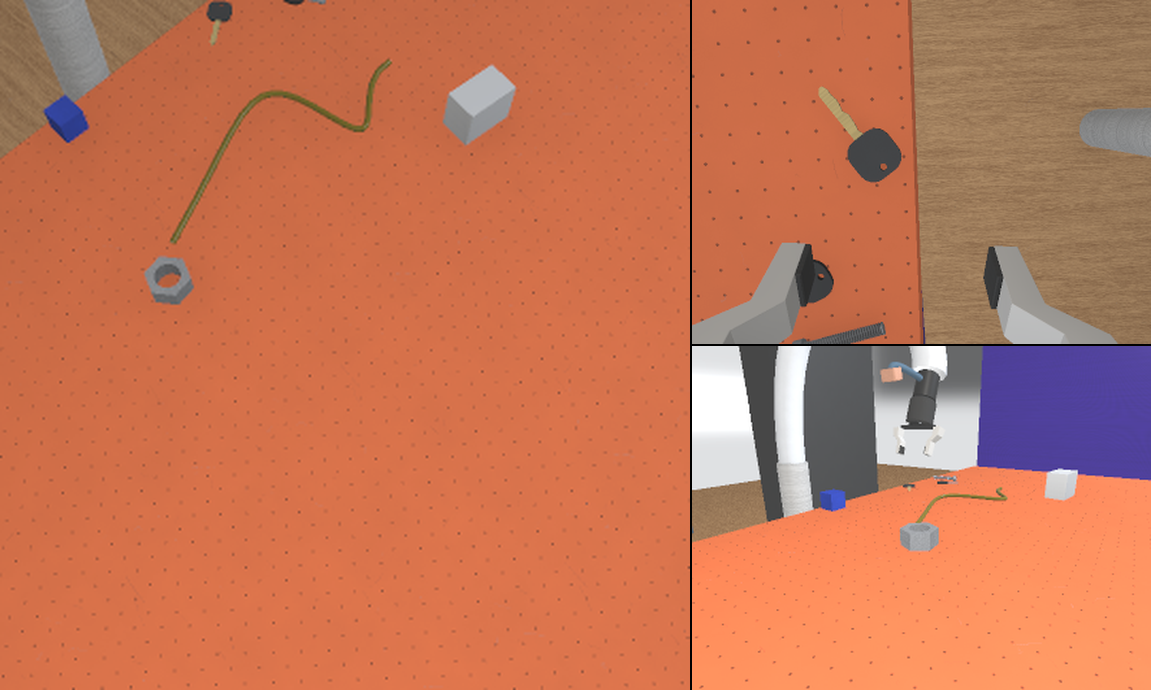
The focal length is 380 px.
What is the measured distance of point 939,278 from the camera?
97.2 cm

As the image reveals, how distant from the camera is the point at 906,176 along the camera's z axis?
0.213 metres

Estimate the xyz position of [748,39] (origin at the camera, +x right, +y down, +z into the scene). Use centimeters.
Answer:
(-9.2, -7.0, 19.9)

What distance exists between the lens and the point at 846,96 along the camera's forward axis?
0.673ft

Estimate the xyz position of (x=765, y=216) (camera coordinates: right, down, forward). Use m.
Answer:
(-0.091, 0.026, 0.214)

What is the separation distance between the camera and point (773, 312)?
0.384 ft

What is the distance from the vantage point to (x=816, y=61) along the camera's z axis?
20.2 centimetres

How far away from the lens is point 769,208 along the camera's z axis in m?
0.213

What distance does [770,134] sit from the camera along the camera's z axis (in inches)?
8.15

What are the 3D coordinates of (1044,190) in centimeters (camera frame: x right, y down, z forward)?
(30.6, 4.6, 94.4)

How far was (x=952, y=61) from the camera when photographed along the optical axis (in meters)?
0.890

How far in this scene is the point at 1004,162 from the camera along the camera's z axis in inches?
36.63
